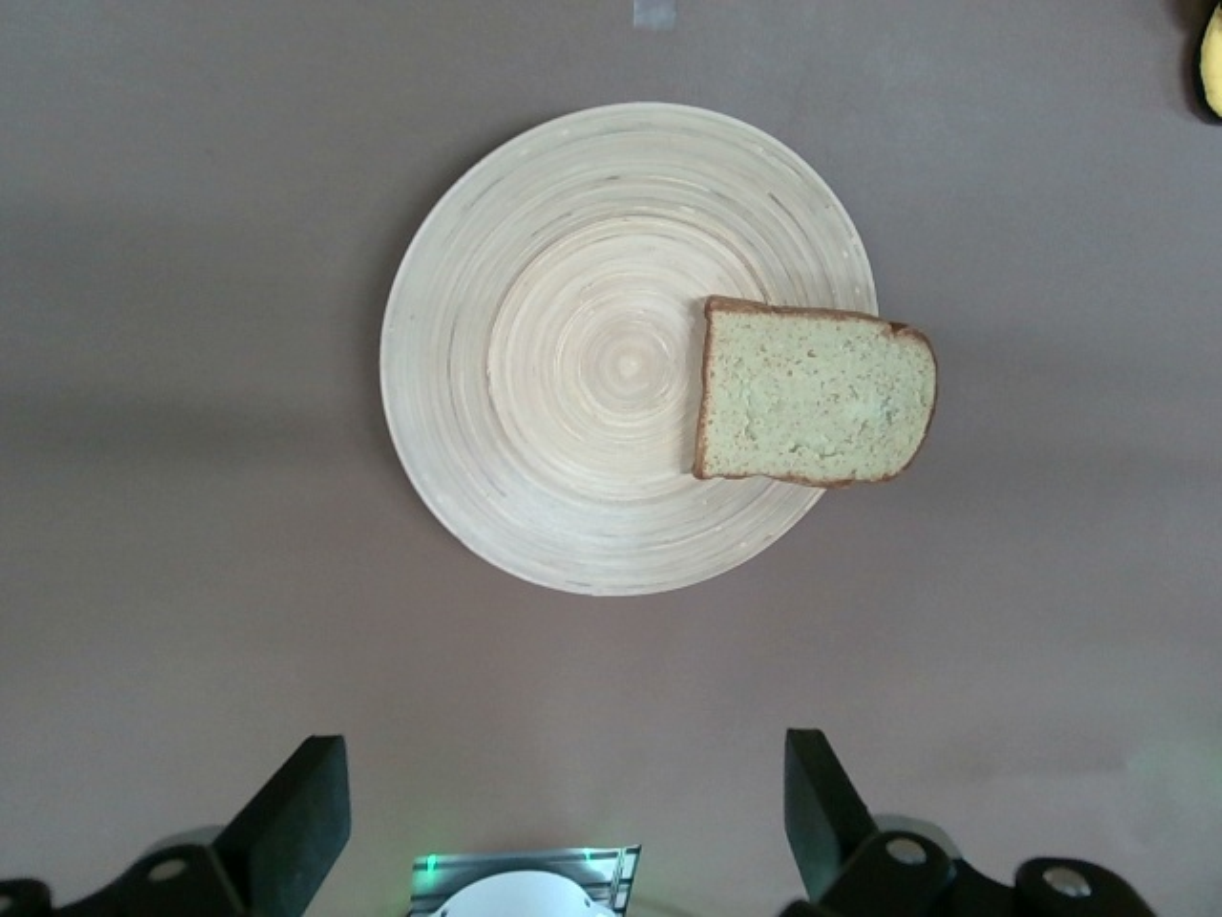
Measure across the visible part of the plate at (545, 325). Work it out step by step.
Actual size ≈ 29.8 cm
Edges: (548, 585), (692, 107)
Size in the image = √((692 - 548)² + (585 - 107)²) = 499 px
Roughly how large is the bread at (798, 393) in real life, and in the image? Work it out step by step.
Actual size ≈ 14.1 cm
Edges: (702, 386), (934, 405)
Size in the image = √((934 - 702)² + (405 - 386)²) = 233 px
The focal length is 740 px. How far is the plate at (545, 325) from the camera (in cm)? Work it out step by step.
Depth = focal length · actual size / size in the image = 740 · 29.8 / 499 = 44.2 cm
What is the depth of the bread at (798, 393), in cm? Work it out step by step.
Depth = focal length · actual size / size in the image = 740 · 14.1 / 233 = 44.8 cm
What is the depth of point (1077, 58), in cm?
45.4
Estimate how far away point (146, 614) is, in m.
0.479
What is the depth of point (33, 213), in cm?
37.9
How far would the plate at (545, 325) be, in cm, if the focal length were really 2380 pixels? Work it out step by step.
Depth = focal length · actual size / size in the image = 2380 · 29.8 / 499 = 142.1 cm
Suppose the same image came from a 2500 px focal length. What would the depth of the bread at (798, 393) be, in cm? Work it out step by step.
Depth = focal length · actual size / size in the image = 2500 · 14.1 / 233 = 151.3 cm
